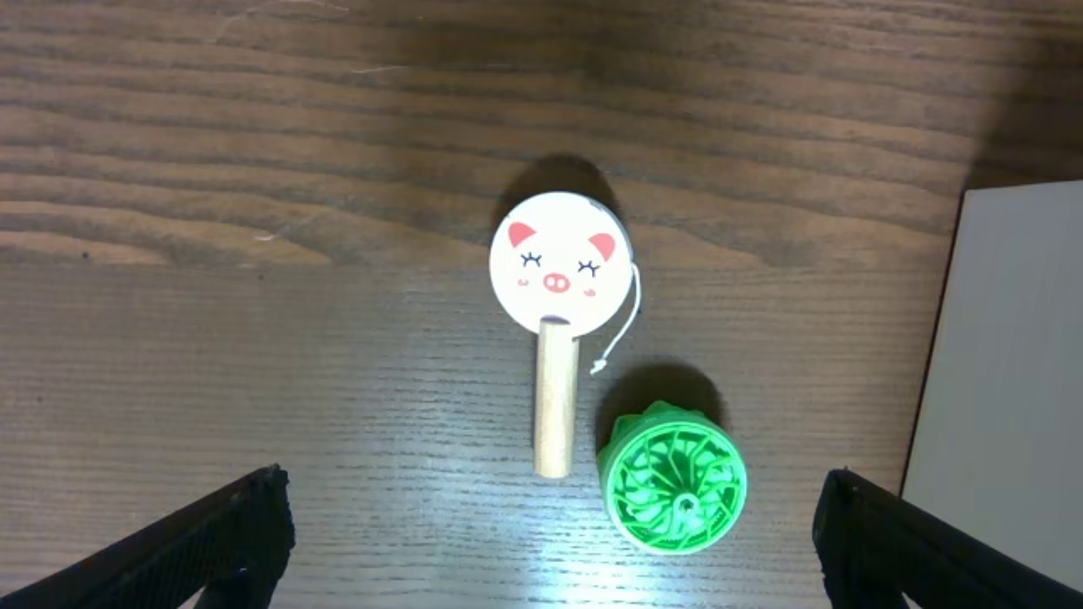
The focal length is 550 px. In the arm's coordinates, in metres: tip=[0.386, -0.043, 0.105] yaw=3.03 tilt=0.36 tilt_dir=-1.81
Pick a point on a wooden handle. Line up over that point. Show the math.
Wooden handle: at (559, 345)
Where the gripper would land: (528, 362)
Offset right in the image ≈ 0.010 m
Offset up in the image ≈ 0.010 m
Image right, in the arm's axes = (cos(yaw), sin(yaw)) = (cos(3.03), sin(3.03)) = (-0.994, 0.111)
Image up, in the arm's axes = (-sin(yaw), cos(yaw)) = (-0.111, -0.994)
Move = offset right × image right + offset up × image up = 0.010 × (-0.994, 0.111) + 0.010 × (-0.111, -0.994) = (-0.011, -0.009) m
New position = tip + move = (0.386, -0.043) + (-0.011, -0.009) = (0.375, -0.052) m
Length of the move = √((-0.011)² + (-0.009)²) = 0.014 m
Already lined up (within 0.02 m)? 0.014 < 0.02, so yes
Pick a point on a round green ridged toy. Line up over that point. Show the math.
Round green ridged toy: at (670, 464)
Where the gripper would land: (528, 362)
Offset right in the image ≈ 0.049 m
Offset up in the image ≈ -0.031 m
Image right, in the arm's axes = (cos(yaw), sin(yaw)) = (cos(3.03), sin(3.03)) = (-0.994, 0.111)
Image up, in the arm's axes = (-sin(yaw), cos(yaw)) = (-0.111, -0.994)
Move = offset right × image right + offset up × image up = 0.049 × (-0.994, 0.111) + (-0.031) × (-0.111, -0.994) = (-0.045, 0.036) m
New position = tip + move = (0.386, -0.043) + (-0.045, 0.036) = (0.341, -0.007) m
Length of the move = √((-0.045)² + 0.036²) = 0.058 m
Already lined up (within 0.02 m)? 0.058 ≥ 0.02, so no
